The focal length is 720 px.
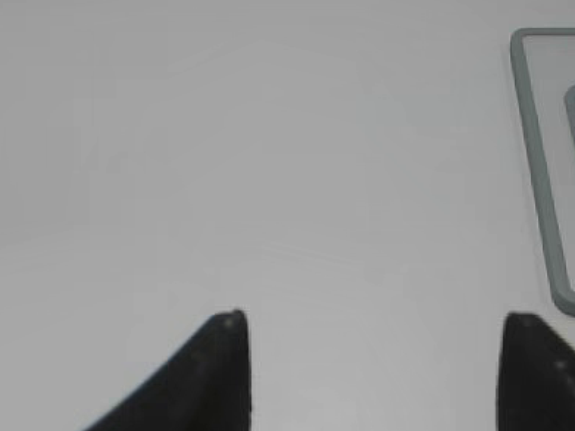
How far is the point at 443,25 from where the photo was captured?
20.39 inches

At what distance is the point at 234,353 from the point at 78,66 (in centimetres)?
45.6

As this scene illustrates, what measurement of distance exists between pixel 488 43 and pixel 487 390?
26.3 centimetres

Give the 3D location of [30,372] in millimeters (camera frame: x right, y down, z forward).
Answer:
(-127, 78, 383)

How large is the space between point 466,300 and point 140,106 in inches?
10.00

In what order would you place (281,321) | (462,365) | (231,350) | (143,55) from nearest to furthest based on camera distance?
(231,350)
(462,365)
(281,321)
(143,55)

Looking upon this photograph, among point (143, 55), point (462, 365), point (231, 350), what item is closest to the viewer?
point (231, 350)

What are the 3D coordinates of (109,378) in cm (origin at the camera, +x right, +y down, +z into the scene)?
(-8.7, 8.1, 37.7)

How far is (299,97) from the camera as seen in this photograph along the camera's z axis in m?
0.48

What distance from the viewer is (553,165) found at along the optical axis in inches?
16.68

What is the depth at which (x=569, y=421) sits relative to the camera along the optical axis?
0.08 metres

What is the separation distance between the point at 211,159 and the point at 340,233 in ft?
0.33

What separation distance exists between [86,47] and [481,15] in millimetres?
291

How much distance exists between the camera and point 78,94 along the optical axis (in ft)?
1.66

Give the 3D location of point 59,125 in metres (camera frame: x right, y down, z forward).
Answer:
(-0.148, -0.059, 0.489)

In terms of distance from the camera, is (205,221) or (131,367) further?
(205,221)

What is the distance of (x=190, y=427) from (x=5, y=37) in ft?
1.72

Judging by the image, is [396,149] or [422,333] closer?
[422,333]

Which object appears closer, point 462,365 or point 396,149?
point 462,365

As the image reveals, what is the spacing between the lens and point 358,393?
14.04 inches

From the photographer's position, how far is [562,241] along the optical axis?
1.280ft

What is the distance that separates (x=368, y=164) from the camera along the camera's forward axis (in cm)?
44.5

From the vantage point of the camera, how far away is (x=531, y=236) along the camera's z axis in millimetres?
401
